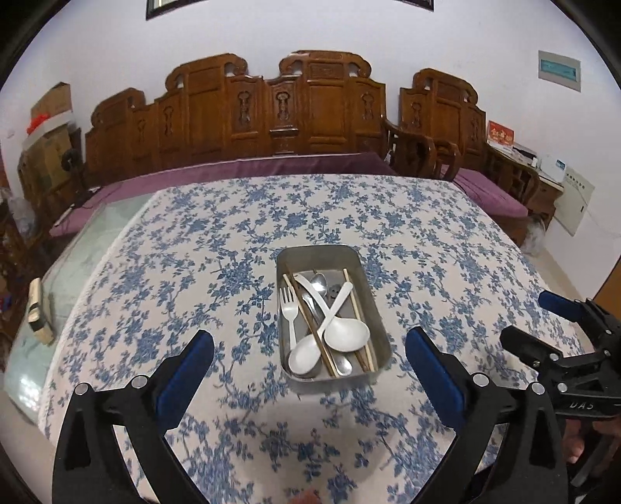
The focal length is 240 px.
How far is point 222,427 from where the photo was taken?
8.42 inches

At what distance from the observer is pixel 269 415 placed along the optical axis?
0.231 meters

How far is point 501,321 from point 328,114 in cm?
129.4

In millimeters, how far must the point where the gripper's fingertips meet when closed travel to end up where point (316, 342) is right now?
170

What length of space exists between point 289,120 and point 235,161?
0.382 m

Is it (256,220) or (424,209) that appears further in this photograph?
(424,209)

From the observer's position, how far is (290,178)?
27.80 inches

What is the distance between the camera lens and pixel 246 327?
32.2 centimetres

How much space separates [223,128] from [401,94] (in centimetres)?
108.4

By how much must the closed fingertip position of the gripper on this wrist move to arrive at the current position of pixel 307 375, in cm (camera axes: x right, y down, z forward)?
(-0.2, 10.1, 13.8)

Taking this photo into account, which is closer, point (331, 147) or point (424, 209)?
point (424, 209)

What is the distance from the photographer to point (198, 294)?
0.363 meters

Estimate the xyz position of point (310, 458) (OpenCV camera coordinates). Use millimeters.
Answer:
(1, 209, 194)

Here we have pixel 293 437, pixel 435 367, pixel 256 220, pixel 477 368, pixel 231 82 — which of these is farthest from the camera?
pixel 231 82

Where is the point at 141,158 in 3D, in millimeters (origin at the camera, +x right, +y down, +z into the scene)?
(-1093, -684, 1154)

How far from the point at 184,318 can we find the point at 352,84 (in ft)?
4.634

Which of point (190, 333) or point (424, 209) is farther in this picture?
point (424, 209)

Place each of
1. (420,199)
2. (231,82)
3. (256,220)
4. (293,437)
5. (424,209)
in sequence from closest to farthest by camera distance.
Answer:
(293,437)
(256,220)
(424,209)
(420,199)
(231,82)

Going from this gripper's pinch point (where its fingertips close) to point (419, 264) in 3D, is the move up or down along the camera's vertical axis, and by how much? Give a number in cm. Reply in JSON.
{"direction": "up", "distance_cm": 3.4}

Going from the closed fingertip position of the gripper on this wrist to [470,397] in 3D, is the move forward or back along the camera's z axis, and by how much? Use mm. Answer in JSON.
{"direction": "back", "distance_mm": 71}

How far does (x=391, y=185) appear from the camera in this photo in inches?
27.23

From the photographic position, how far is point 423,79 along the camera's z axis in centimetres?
102.6

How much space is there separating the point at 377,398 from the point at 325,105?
1.382 metres

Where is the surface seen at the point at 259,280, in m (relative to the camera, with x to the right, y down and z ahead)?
(-0.084, 0.028, 0.390)

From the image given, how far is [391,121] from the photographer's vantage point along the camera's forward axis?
123.8 centimetres

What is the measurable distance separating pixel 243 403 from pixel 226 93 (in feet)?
4.780

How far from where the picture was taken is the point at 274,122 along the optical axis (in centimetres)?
116.5
